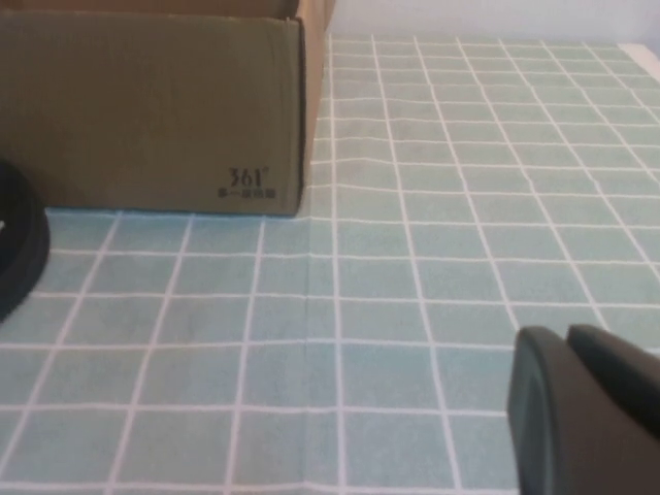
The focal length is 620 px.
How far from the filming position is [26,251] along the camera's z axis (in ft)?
1.173

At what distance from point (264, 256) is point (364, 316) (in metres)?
0.081

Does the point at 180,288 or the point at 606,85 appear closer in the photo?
the point at 180,288

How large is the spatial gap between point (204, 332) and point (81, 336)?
0.064m

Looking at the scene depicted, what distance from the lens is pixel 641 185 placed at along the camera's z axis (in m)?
0.471

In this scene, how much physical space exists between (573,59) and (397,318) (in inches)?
18.77

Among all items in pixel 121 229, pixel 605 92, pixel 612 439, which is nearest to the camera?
pixel 612 439

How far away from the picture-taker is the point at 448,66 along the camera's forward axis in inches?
25.98

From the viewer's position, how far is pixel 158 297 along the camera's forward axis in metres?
0.357

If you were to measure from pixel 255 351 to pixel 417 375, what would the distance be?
84 millimetres

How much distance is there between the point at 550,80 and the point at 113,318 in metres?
0.494

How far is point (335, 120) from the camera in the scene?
549mm

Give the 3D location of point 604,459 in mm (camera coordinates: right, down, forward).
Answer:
(32, 23, 72)

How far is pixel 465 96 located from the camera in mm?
597

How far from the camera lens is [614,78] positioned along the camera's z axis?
0.642m

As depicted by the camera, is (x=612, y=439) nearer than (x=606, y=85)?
Yes

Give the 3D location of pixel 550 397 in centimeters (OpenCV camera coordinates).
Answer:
(3.3, 2.0, 9.4)

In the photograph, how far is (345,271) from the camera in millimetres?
379

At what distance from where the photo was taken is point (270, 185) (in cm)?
40.6

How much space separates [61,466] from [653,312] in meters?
0.315

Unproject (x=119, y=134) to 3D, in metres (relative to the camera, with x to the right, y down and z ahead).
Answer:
(-0.127, -0.077, 0.383)

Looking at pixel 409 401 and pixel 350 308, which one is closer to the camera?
pixel 409 401

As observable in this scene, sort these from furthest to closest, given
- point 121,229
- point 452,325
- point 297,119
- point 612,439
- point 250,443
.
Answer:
1. point 121,229
2. point 297,119
3. point 452,325
4. point 250,443
5. point 612,439
